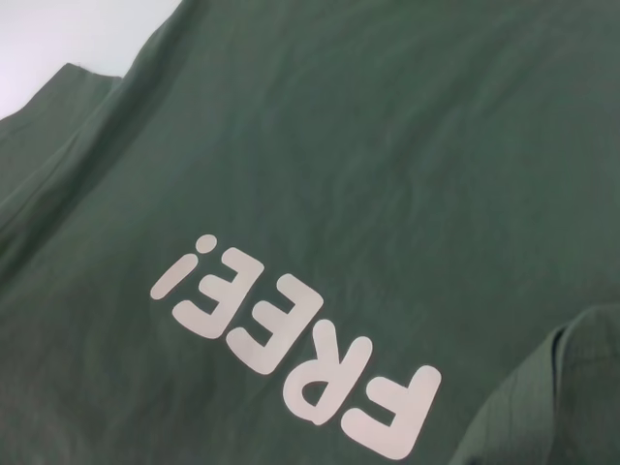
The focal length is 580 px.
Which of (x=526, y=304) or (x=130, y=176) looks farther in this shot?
(x=130, y=176)

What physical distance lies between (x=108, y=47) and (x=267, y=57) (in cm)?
15.6

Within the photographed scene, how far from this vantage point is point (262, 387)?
0.305 meters

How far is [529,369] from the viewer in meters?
0.270

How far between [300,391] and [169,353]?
0.272 feet

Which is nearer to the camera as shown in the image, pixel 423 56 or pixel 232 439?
pixel 232 439

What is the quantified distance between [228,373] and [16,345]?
0.476 ft

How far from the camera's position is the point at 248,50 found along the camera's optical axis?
0.448 m

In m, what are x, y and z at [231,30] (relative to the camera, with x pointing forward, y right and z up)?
(0.466, -0.067, 0.162)

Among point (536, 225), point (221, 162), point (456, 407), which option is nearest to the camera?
point (456, 407)

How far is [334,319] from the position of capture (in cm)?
31.4

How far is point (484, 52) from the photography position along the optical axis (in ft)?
1.259

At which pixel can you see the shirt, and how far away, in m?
(339, 145), 0.375 m

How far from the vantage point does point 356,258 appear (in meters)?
0.329

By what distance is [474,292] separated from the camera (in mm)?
300

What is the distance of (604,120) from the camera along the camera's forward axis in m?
0.334

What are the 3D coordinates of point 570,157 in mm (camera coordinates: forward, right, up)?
(327, 141, 43)

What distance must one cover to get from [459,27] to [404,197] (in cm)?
14.1
